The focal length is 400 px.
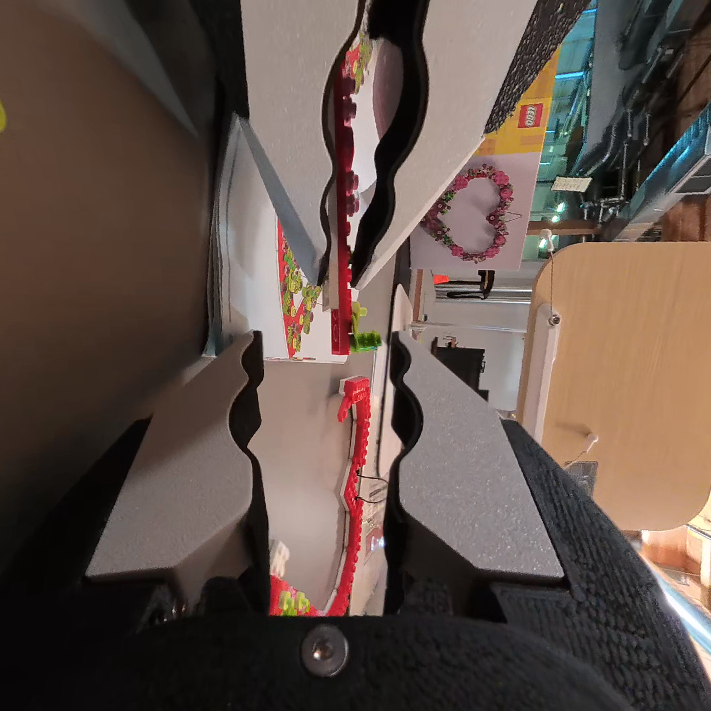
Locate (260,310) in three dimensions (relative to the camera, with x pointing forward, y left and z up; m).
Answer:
(0.165, 0.041, 0.018)

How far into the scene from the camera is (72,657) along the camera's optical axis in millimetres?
49

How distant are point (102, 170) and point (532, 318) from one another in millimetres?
438

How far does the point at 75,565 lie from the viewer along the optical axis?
59 mm

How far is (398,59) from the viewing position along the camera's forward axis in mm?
123

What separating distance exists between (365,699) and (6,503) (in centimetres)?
7.8

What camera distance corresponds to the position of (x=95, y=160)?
91 millimetres

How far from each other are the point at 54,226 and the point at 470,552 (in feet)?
0.34

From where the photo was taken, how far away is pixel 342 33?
91mm

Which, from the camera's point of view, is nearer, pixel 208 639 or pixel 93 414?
pixel 208 639

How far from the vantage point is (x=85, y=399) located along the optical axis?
9.1 cm

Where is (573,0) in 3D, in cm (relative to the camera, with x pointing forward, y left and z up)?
(9.5, -4.7, 7.7)

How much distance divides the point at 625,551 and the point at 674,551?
20.998 feet

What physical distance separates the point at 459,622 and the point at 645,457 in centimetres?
55.7

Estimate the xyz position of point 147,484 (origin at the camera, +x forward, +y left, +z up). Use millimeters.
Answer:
(74, 40, -25)

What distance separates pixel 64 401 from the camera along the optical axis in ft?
0.28

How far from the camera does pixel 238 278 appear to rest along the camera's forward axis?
0.481ft

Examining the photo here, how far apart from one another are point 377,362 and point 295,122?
1.028 feet

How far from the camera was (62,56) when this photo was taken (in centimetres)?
8.2
